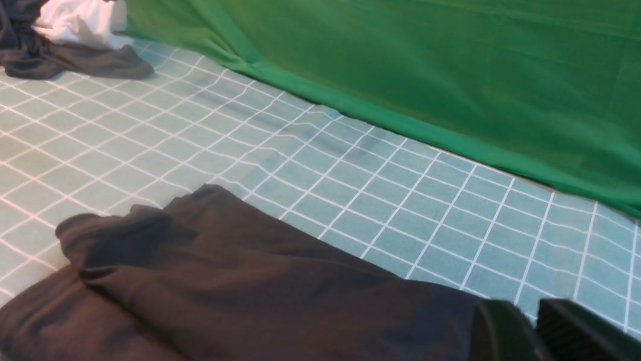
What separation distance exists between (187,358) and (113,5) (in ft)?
1.880

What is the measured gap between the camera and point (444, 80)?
71.0 cm

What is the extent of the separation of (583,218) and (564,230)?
4.0 centimetres

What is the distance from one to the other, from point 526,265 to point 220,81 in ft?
1.635

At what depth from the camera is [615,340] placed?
0.091m

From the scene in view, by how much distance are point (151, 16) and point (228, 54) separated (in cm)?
17.7

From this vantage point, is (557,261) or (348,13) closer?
(557,261)

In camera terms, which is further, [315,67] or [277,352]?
[315,67]

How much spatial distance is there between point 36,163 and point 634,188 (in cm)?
68.1

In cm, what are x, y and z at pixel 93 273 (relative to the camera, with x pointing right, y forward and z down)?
(-17.4, 42.2, 7.2)

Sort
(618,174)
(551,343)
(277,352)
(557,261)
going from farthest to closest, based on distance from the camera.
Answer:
(618,174)
(557,261)
(277,352)
(551,343)

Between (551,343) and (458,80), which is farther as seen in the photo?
(458,80)

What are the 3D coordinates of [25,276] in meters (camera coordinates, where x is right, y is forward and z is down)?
(-0.250, 0.468, 0.081)

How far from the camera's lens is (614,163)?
644 millimetres

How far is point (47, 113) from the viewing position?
0.689 m

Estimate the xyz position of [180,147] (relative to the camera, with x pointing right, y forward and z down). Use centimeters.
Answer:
(-16.7, 65.9, -3.9)

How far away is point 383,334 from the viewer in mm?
412

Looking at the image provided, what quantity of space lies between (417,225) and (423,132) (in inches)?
7.48

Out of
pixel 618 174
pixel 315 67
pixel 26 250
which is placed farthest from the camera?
pixel 315 67

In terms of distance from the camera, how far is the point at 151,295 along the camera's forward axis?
0.402 m

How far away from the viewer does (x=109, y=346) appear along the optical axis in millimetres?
388

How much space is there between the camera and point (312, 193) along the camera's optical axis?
614 millimetres

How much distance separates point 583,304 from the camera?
51.8 cm
